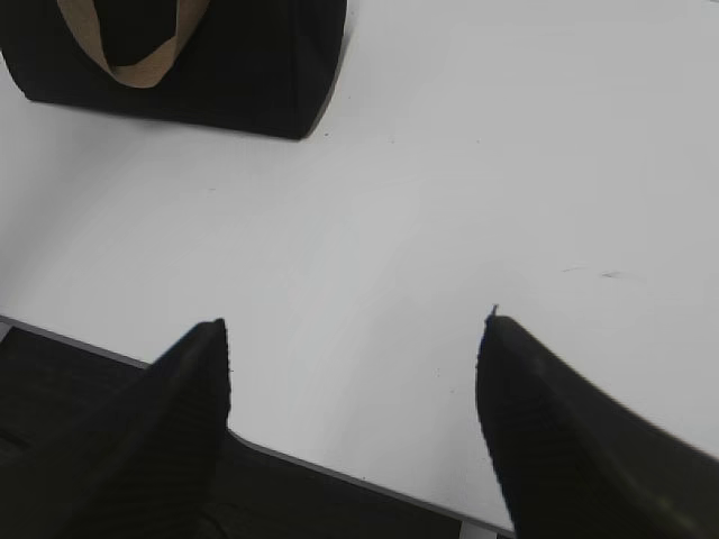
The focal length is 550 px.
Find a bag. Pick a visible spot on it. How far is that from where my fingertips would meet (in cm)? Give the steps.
Where the fingertips would meet: pixel (356, 364), depth: about 12.1 cm
Bag: pixel (225, 67), depth: about 40.5 cm
Forward = object depth - fingertip depth = 40.5 - 12.1 = 28.4 cm
Right of the fingertips: about -9.9 cm
Down from the fingertips: about -15.8 cm
Total distance = sqrt(forward^2 + right^2 + down^2) = sqrt(28.4^2 + (-9.9)^2 + (-15.8)^2) = 34.0 cm
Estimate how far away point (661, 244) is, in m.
0.38
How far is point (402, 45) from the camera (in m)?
0.51
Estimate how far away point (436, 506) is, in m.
0.29
